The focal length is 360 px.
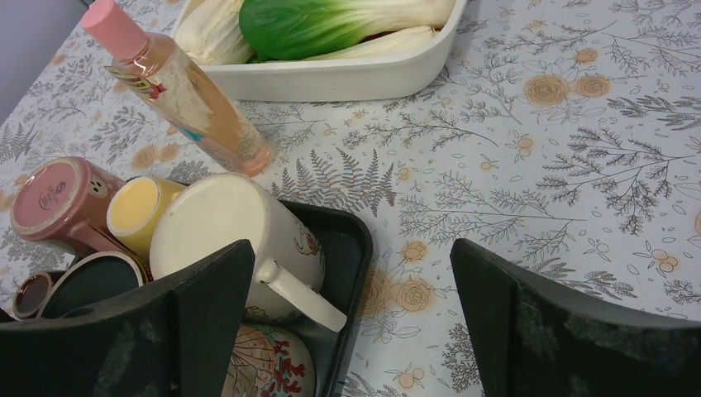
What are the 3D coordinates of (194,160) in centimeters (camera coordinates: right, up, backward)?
(-20.3, 5.4, -45.3)

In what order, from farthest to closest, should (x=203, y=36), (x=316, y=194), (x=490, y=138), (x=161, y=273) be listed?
(x=203, y=36) > (x=316, y=194) > (x=490, y=138) > (x=161, y=273)

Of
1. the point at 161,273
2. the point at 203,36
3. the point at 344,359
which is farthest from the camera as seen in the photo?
the point at 203,36

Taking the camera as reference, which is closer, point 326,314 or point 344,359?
point 326,314

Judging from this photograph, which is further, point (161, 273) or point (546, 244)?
point (546, 244)

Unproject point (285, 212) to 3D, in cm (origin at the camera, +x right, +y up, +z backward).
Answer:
(-5.4, -0.7, -28.2)

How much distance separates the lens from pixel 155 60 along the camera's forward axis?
0.28 m

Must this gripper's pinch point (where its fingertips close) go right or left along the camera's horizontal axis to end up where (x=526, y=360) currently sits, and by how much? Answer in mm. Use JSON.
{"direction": "right", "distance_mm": 43}

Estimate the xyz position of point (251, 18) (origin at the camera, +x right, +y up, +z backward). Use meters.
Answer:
(-0.115, 0.206, -0.398)

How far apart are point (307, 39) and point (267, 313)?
296 millimetres

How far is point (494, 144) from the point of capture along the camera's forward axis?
34.5cm

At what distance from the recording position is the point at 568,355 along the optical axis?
0.07 meters

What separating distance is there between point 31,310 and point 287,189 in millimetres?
238

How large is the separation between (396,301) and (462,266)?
183 mm

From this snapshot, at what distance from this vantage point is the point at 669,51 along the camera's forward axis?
1.093ft

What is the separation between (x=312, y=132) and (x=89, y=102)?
0.43m

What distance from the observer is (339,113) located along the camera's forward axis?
0.42m

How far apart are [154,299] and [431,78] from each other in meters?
0.35

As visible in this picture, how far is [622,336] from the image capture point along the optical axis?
0.06 meters

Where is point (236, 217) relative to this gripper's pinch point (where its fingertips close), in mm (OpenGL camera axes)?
(-83, 7, -105)

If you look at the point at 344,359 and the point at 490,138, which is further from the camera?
the point at 490,138

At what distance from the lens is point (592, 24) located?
37.0 cm

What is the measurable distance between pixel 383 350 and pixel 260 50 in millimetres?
353

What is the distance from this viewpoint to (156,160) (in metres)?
0.47

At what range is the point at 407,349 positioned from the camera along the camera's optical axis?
291 mm

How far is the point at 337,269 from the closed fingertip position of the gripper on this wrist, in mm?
191

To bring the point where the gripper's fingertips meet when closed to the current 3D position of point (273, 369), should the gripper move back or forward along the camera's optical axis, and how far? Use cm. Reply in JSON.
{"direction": "forward", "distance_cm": 10.3}
